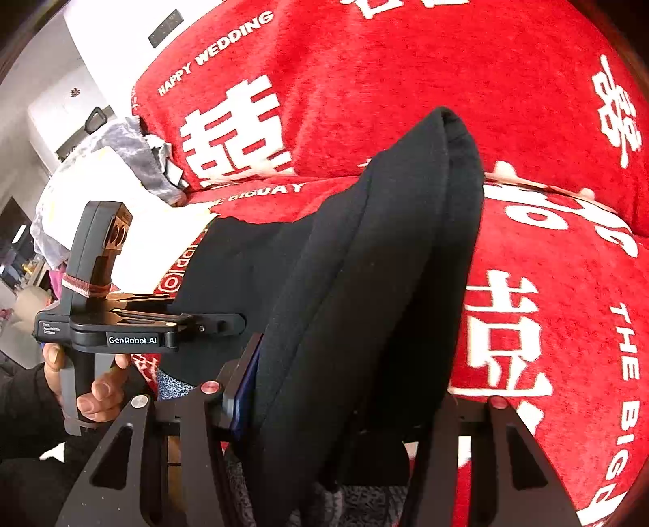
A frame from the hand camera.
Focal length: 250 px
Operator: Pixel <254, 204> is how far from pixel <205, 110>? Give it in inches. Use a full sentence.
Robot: The Euclidean distance from pixel <205, 110> to pixel <254, 204> measures 12.3in.
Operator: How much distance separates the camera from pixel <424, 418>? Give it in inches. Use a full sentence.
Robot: The camera sees pixel <424, 418> at a depth of 2.6in.
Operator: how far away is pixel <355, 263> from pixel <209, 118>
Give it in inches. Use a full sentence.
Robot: distance from pixel <209, 118> to pixel <355, 263> is roughly 26.4in
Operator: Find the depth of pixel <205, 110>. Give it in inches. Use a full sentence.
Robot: The camera is separated from pixel <205, 110> by 19.5in.
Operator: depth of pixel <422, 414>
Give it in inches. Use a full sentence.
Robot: Pixel <422, 414> is at a depth of 2.7in.
